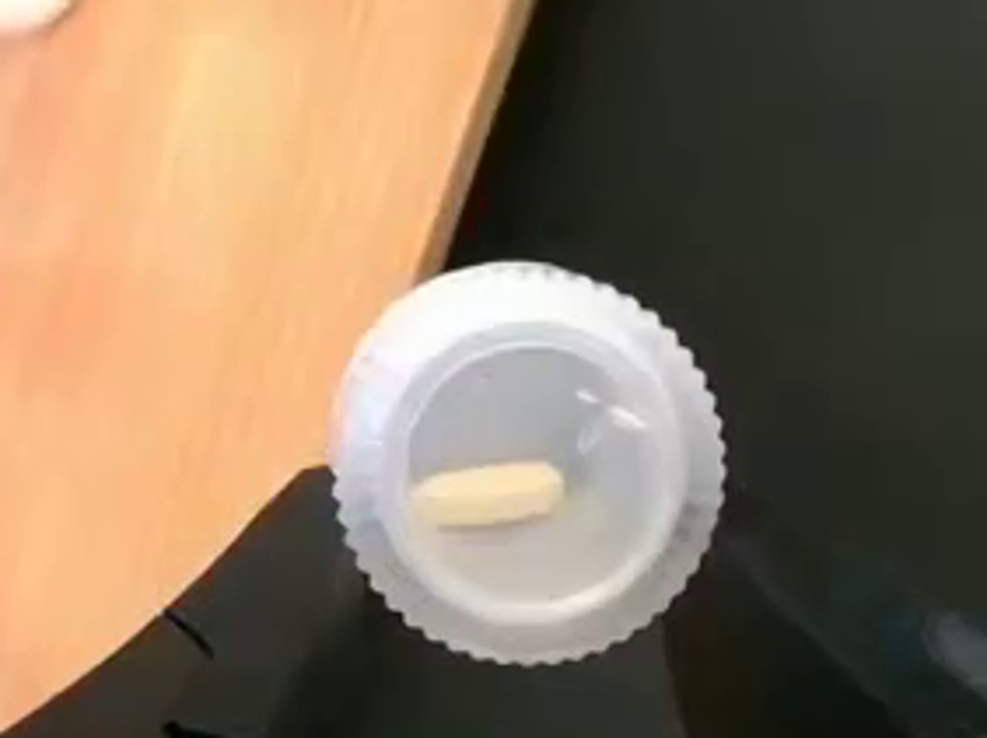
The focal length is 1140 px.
[request] Please work out how wide the white cap near <519, 379> is.
Options: 0.032 metres | 0.055 metres
[reply] 0.032 metres
[request] Please report the distance between the lens and the white cap near <519, 379>.
Options: 0.089 metres | 0.412 metres | 0.148 metres | 0.247 metres
[reply] 0.089 metres
